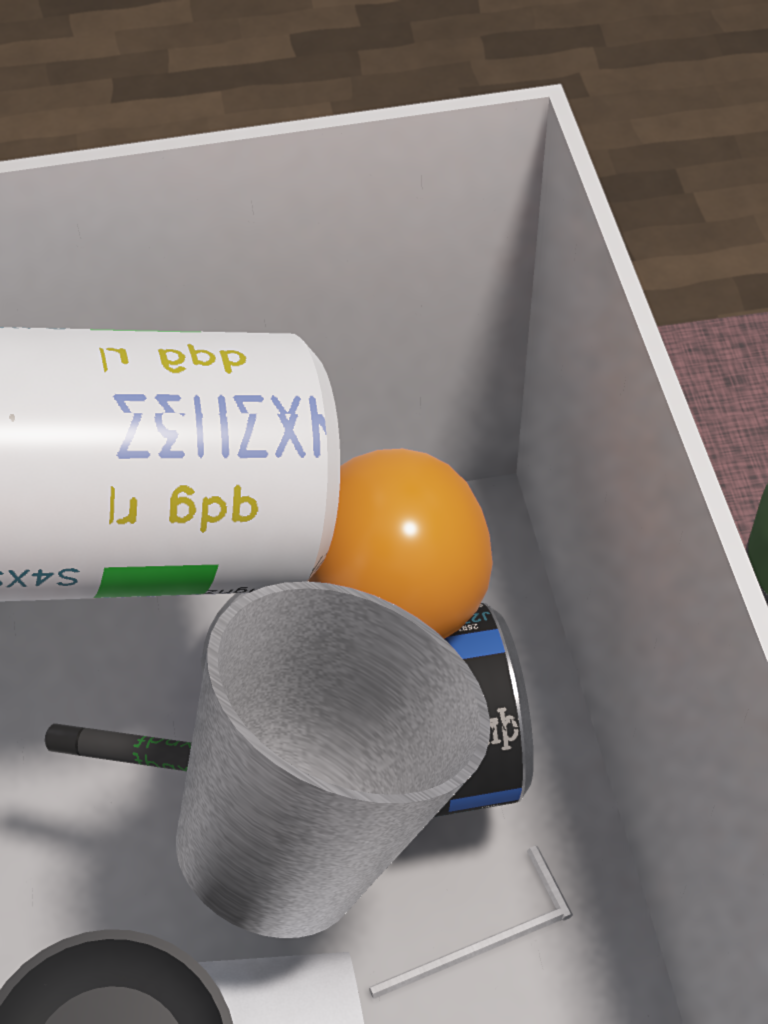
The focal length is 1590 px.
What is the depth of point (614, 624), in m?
0.588
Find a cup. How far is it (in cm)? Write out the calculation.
Pixel: (338, 725)
Opposite edges: (183, 873), (416, 618)
Size in pixels = √((416 - 183)² + (873 - 618)²) = 345 px
True size ≈ 10.4 cm
Distance = focal length · true size / size in pixels = 1590 · 10.4 / 345 = 47.9 cm
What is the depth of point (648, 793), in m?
0.578
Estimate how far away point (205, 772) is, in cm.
45.0
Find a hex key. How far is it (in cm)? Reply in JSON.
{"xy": [489, 941], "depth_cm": 59.8}
